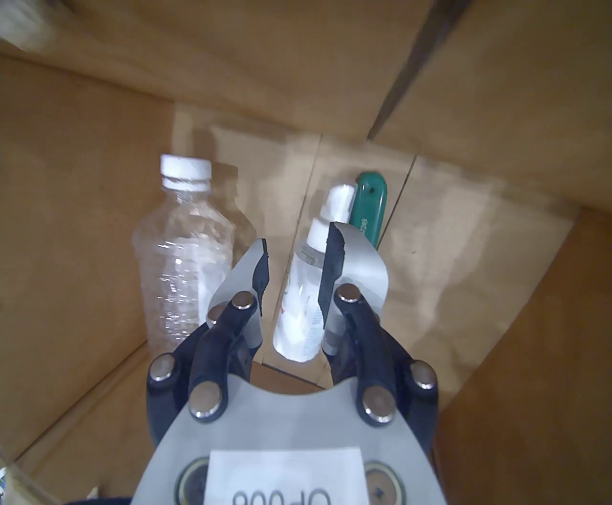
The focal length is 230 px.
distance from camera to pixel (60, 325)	0.137 m.
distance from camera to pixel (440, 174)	0.140 m.
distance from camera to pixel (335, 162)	0.154 m.
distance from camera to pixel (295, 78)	0.061 m.
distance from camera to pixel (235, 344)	0.075 m.
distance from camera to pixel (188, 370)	0.072 m.
